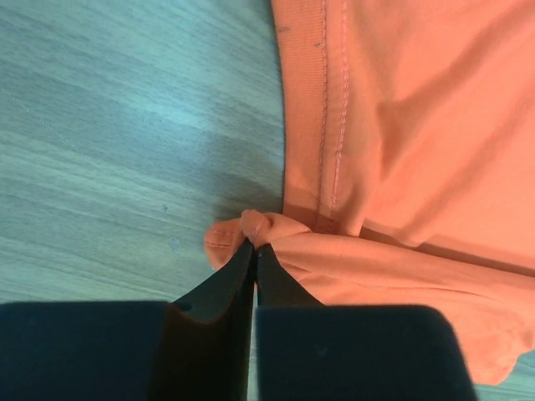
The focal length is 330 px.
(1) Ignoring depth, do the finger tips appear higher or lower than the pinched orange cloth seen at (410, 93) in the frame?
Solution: lower
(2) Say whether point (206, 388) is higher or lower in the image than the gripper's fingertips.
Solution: lower
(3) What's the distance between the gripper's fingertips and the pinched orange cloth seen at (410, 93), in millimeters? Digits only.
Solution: 95
